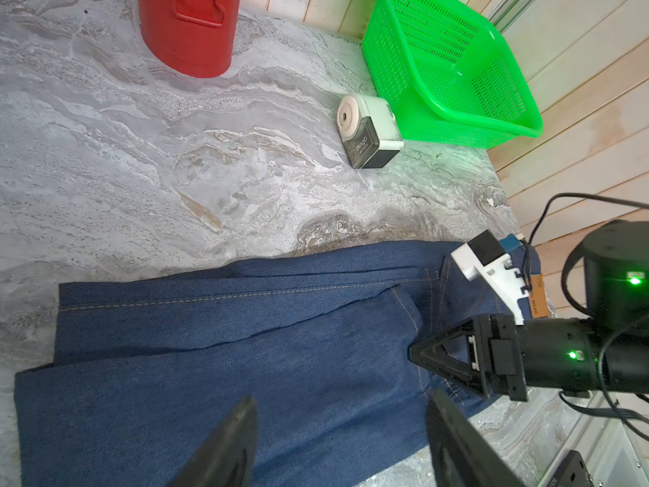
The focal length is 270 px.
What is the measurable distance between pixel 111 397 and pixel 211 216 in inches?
5.95

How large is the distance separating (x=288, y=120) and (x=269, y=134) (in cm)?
3.7

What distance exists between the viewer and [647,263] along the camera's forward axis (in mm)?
162

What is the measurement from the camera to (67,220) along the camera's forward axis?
0.745 feet

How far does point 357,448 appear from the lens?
0.24m

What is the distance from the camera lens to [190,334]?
8.82 inches

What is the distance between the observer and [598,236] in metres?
0.20

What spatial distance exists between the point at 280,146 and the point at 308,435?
0.28 metres

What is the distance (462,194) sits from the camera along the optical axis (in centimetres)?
47.3

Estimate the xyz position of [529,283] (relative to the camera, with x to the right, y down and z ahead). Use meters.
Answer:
(0.205, 0.038, 0.258)

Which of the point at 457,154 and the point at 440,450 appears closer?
the point at 440,450

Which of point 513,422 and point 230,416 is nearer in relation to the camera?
point 230,416

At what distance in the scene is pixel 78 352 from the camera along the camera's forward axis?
196 mm

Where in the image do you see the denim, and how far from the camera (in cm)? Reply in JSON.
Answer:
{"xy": [214, 345], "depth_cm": 23.2}

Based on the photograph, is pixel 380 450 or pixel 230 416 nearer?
pixel 230 416

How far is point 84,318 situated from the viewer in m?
0.20

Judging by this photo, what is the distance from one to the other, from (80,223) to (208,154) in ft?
0.40

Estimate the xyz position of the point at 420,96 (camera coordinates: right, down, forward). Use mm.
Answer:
(130, -185, 363)
